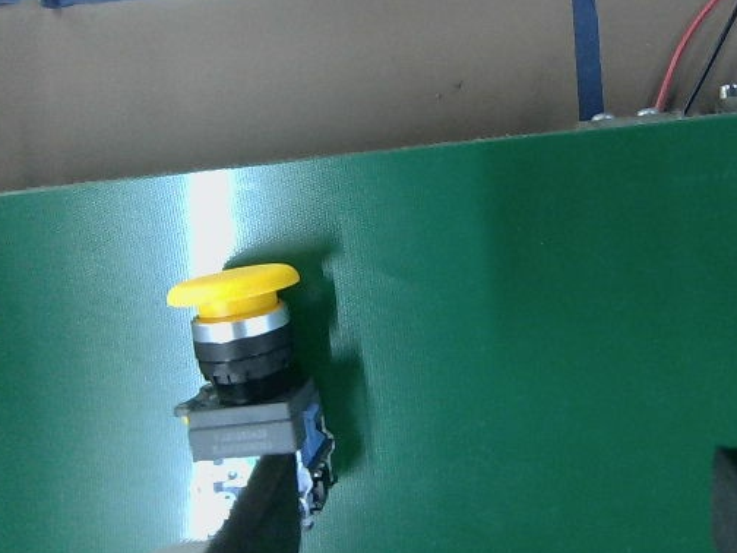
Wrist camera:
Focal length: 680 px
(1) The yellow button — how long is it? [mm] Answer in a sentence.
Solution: Judging from the image, the yellow button is about 39 mm long.
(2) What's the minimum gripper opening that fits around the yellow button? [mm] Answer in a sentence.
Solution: In reality, the yellow button is 17 mm wide.
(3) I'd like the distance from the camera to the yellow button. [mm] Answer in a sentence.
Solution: The camera's distance to the yellow button comes out to 214 mm.
